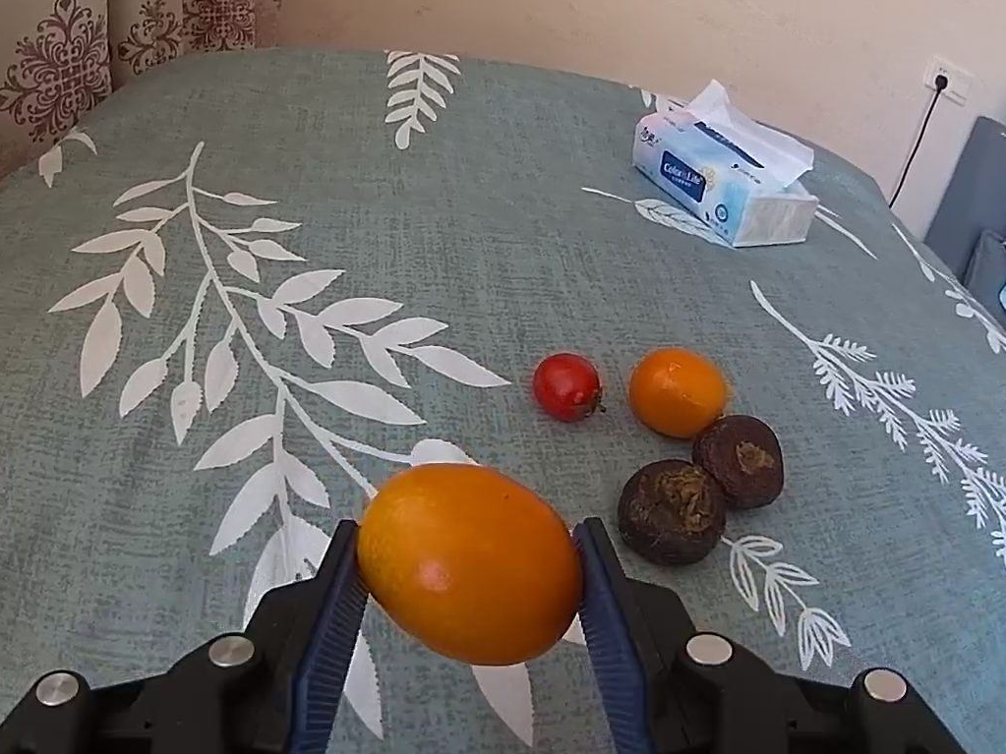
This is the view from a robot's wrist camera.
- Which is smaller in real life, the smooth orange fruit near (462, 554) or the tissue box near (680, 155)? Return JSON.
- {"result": "smooth orange fruit"}
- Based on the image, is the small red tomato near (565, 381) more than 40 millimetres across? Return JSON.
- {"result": false}
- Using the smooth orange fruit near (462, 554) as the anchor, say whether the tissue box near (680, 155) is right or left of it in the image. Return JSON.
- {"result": "right"}
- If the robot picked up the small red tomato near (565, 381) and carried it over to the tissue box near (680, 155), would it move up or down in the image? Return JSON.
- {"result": "up"}
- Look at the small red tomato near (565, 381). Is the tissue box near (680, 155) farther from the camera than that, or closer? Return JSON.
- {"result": "farther"}
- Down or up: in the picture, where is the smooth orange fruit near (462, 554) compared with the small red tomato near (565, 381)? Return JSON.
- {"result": "down"}
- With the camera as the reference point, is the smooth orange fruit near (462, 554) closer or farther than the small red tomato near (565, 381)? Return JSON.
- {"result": "closer"}
